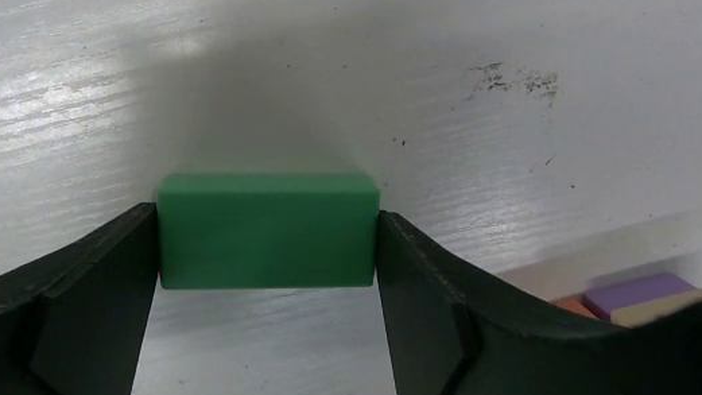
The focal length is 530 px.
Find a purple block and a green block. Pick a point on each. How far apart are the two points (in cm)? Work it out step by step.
Purple block: at (662, 285), depth ~ 16.4 cm
Green block: at (237, 231), depth ~ 14.2 cm
Gap in the image plane ~ 13.3 cm
Depth gap = 16.4 - 14.2 = 2.2 cm
Distance = sqrt(gap in the image plane**2 + depth gap**2) = sqrt(13.3**2 + 2.2**2) = 13.5 cm
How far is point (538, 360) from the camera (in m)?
0.054
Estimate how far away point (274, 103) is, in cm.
14.6
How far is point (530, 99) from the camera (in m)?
0.150
